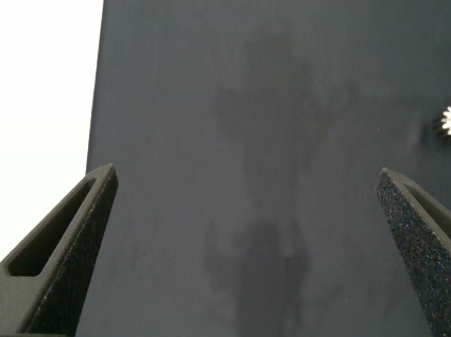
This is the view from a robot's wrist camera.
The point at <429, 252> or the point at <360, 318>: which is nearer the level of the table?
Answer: The point at <360, 318>
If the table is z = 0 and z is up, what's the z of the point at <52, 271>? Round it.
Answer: 38 centimeters
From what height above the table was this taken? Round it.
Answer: 45 centimeters
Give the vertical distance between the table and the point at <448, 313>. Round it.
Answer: 35 centimeters
